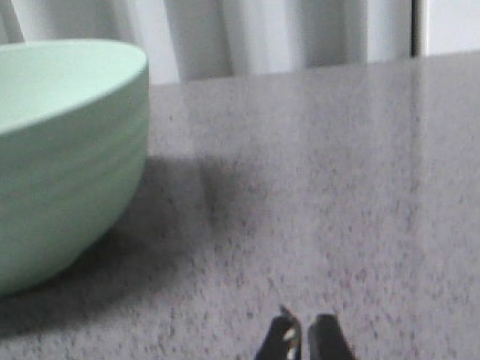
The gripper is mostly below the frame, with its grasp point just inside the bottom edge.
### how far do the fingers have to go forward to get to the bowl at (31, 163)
Measured along the approach axis, the fingertips are short of the bowl by 10.9 cm.

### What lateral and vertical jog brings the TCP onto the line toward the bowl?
Getting the TCP in line with the bowl takes 10.5 cm to the left and 1.1 cm up.

